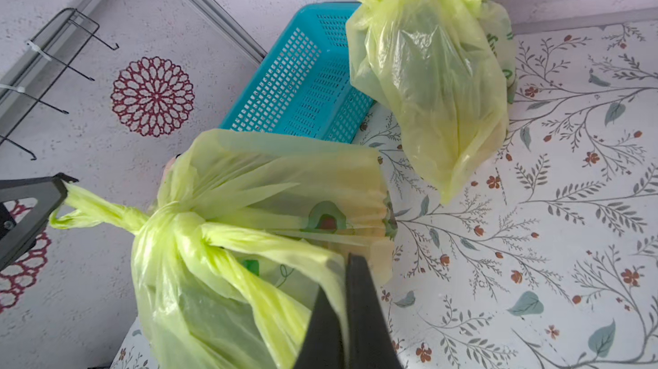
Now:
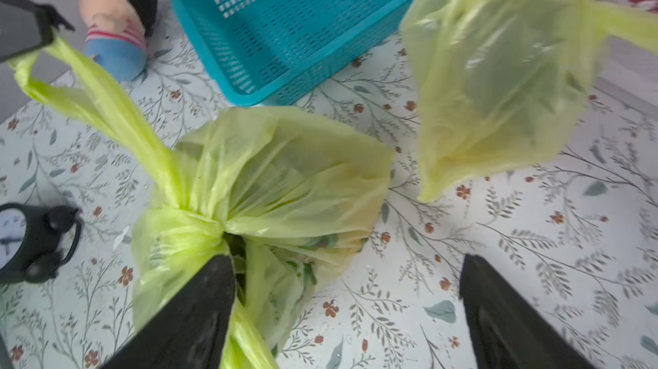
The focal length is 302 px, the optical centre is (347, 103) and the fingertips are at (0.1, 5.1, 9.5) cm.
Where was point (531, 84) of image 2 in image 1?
[442, 65]
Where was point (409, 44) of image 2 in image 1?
[367, 90]
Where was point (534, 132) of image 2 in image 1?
[474, 96]
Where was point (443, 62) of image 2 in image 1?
[387, 88]
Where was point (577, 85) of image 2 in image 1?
[474, 47]
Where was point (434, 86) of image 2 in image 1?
[396, 109]
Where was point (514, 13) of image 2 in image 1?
[398, 30]
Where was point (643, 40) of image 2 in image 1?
out of view
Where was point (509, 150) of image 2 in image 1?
[477, 122]
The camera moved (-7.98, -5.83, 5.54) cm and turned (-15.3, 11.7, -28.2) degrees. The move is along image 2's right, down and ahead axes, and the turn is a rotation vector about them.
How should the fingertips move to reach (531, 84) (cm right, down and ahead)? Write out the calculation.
Match in image 1: (442, 65)
Lens distortion: small
Without the rotation = (442, 65) rotated by (15.3, -11.7, 28.2) degrees = (409, 22)
Parallax in x = 409 − 531 = -122 px
Pixels from centre = 409 − 347 = 62 px
Depth = (focal length × move right − pixels from centre × move ahead) ÷ parallax = (302 × (-7.98) − 62 × 5.54) ÷ (-122) = (-2409.96 − 343.48) ÷ (-122) = -2753.44 ÷ (-122) = 22.6 cm
Right of the camera = (x − centre x) × depth ÷ focal length = (531 − 347) × 22.6 ÷ 302 = 13.8 cm
Down from the camera = (y − centre y) × depth ÷ focal length = (84 − 103) × 22.6 ÷ 302 = -1.4 cm
From the fingertips = (right, down, depth) − fingertips = (13.8, -1.4, 22.6) − (0.1, 5.1, 9.5) = (13.7, -6.5, 13.1) cm
Is that point where the fingertips would close? no
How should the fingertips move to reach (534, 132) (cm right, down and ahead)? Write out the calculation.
Match in image 1: (474, 96)
Lens distortion: small
Without the rotation = (474, 96) rotated by (15.3, -11.7, 28.2) degrees = (418, 64)
Parallax in x = 418 − 534 = -116 px
Pixels from centre = 418 − 347 = 71 px
Depth = (focal length × move right − pixels from centre × move ahead) ÷ parallax = (302 × (-7.98) − 71 × 5.54) ÷ (-116) = (-2409.96 − 393.34) ÷ (-116) = -2803.3 ÷ (-116) = 24.2 cm
Right of the camera = (x − centre x) × depth ÷ focal length = (534 − 347) × 24.2 ÷ 302 = 15.0 cm
Down from the camera = (y − centre y) × depth ÷ focal length = (132 − 103) × 24.2 ÷ 302 = 2.3 cm
From the fingertips = (right, down, depth) − fingertips = (15.0, 2.3, 24.2) − (0.1, 5.1, 9.5) = (14.9, -2.8, 14.7) cm
Is that point where the fingertips would close? no
